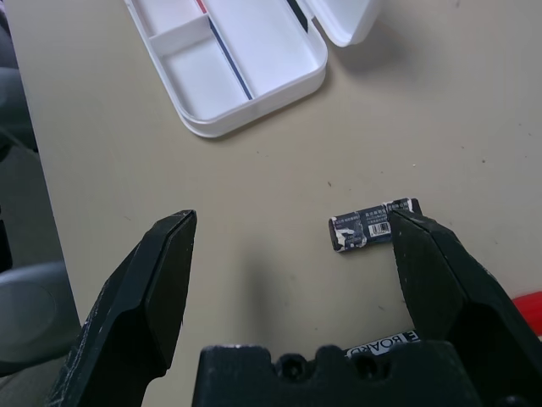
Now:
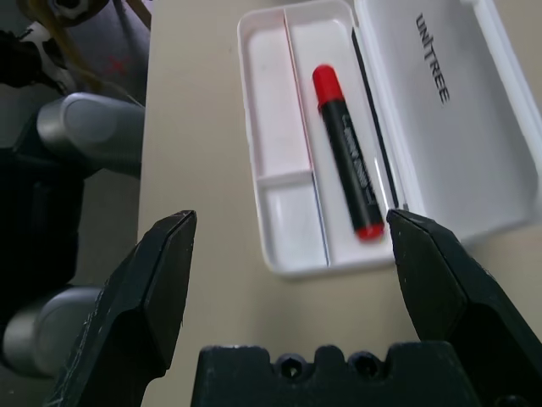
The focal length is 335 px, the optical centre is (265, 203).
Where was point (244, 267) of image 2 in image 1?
[165, 136]
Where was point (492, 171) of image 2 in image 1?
out of view
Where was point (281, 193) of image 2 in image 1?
[182, 51]
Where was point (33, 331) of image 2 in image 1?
out of view
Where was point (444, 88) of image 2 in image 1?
out of view
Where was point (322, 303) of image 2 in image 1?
[257, 142]
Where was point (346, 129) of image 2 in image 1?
out of view
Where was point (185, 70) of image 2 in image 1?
out of view
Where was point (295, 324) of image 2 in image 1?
[235, 171]
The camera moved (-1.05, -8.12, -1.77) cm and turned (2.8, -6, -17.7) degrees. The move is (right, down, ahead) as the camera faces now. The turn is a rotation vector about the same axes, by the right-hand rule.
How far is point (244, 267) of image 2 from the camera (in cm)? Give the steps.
Same point in image 1: (165, 136)
Lens distortion: small
Corrected for the turn = (165, 136) rotated by (-2.8, 6, 17.7) degrees = (224, 133)
Parallax in y = 133 − 267 = -134 px
Pixels from centre = 133 − 203 = -70 px
Depth = (focal length × move down − pixels from centre × move ahead) / parallax = (335 × (-8.12) − (-70) × (-1.77)) / (-134) = (-2720.2 − 123.9) / (-134) = -2844.1 / (-134) = 21.2 cm
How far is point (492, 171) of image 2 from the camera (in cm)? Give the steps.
Same point in image 1: out of view, so can't triangulate
Depth by eye ≈ 13.8 cm
